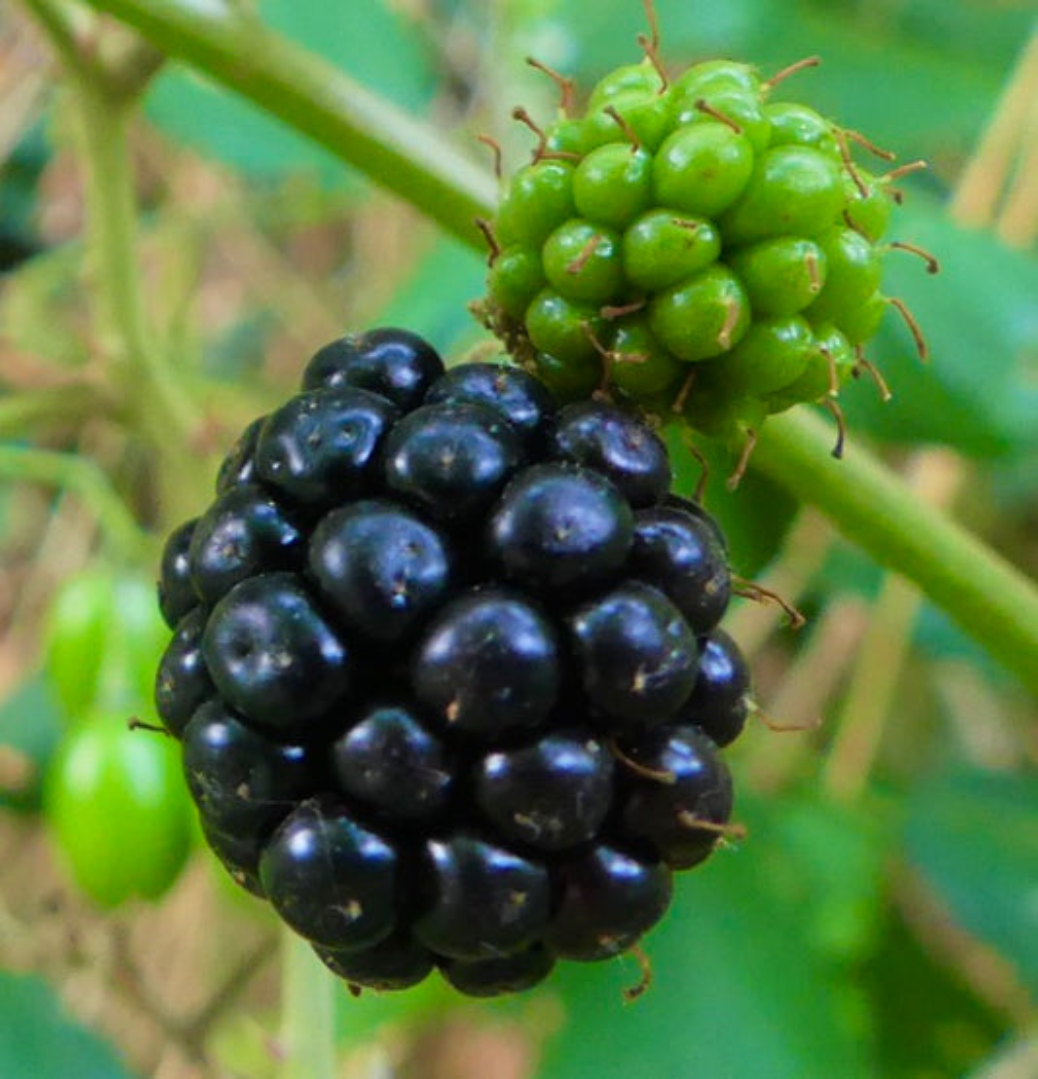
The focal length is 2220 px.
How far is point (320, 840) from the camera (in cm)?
7.1
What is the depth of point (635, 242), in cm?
7.7
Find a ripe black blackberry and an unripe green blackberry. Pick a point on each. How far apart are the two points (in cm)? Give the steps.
Ripe black blackberry: at (448, 669), depth ≈ 7.0 cm
Unripe green blackberry: at (692, 246), depth ≈ 7.6 cm
Offset in the image plane ≈ 1.6 cm
Depth offset = 7.6 − 7.0 = 0.6 cm
Straight-line distance = √(offset in the image plane² + depth offset²) = √(1.6² + 0.6²) = 1.7 cm
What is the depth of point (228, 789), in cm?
7.2
